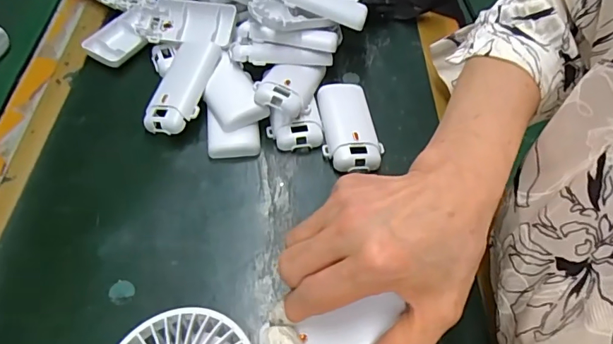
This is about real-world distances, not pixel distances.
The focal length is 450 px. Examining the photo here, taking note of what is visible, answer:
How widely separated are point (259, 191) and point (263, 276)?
73mm

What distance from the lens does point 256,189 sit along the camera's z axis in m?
0.36

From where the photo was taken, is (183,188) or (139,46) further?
(139,46)

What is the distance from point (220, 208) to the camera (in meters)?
0.35

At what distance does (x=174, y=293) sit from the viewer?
12.14 inches

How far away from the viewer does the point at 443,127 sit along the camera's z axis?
272 mm

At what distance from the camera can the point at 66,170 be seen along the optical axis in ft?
1.20

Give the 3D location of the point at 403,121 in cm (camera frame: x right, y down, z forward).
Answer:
(8.9, -4.6, 41.1)

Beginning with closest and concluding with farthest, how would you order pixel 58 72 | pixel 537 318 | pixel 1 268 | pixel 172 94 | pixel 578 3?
pixel 537 318, pixel 578 3, pixel 1 268, pixel 172 94, pixel 58 72

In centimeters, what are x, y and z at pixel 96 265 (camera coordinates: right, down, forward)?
(-14.8, 6.6, 31.6)

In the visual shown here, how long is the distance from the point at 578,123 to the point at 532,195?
47 millimetres

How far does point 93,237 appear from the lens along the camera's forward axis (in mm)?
328

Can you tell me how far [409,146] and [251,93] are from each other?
0.477 feet

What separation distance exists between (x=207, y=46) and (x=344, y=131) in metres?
0.14

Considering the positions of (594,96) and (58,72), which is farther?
(58,72)

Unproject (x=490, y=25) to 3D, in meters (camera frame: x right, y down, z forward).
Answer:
(0.130, -0.104, 0.317)

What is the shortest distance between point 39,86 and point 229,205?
0.22 metres

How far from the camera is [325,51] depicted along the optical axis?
410 mm

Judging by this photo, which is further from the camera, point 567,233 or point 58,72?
point 58,72

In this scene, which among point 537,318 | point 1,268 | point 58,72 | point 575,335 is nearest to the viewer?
point 575,335

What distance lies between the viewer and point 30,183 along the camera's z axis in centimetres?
35.2

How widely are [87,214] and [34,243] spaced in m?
0.04

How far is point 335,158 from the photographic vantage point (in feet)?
1.21
